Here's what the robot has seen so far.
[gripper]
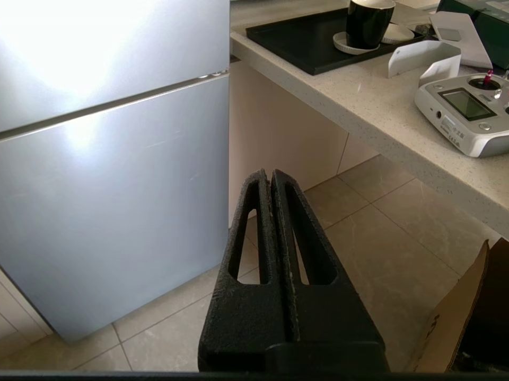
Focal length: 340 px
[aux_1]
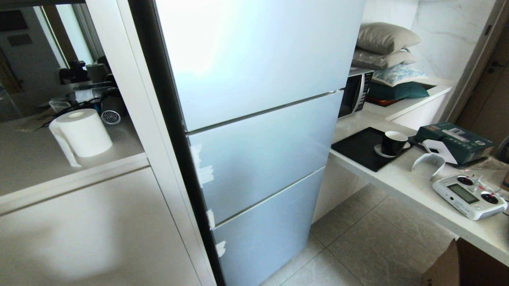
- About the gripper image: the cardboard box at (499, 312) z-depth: 1.03 m
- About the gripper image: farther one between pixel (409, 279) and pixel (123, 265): pixel (409, 279)
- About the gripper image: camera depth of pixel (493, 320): 1.05 m
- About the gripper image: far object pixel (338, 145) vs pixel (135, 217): pixel (338, 145)
